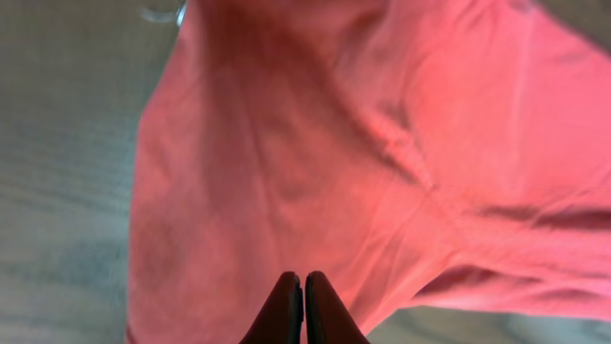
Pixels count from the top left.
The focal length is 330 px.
Distance, the surface at (49, 173) to the surface at (298, 59)? Answer in mm. Roughly is fine. Answer in JSON.
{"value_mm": 143}
Give the depth of the surface at (175, 58) relative to the camera. Answer in mm. Roughly is fine. Answer in JSON.
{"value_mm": 161}
distance from camera to the surface at (298, 59)? Answer in mm. Roughly is fine. Answer in JSON.
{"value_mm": 170}
What's the distance from my viewpoint to the surface at (412, 62)? Answer in mm. Roughly is fine. Answer in JSON.
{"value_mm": 179}
Distance of the surface at (267, 207) from camera < 81 millimeters? Answer in JSON.
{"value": false}
In this picture, how far from the camera is the surface at (217, 62)? Answer in mm. Roughly is fine. Answer in JSON.
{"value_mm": 163}
How far does the camera sit from the surface at (49, 173)? Answer in mm. Roughly is fine. Answer in JSON.
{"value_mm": 167}
